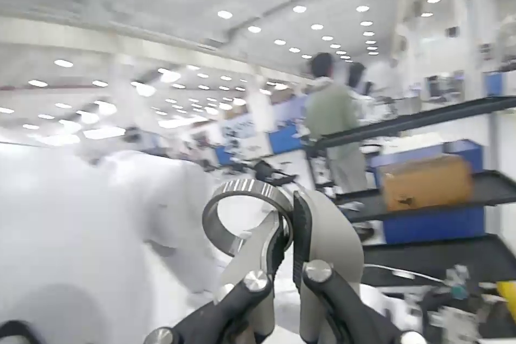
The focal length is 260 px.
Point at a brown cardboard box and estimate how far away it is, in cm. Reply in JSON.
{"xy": [441, 180], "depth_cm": 97.4}
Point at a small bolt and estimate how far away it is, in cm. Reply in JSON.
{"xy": [158, 342], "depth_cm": 7.0}
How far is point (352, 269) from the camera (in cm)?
10.1
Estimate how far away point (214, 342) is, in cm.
6.9
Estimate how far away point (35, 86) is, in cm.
407.2
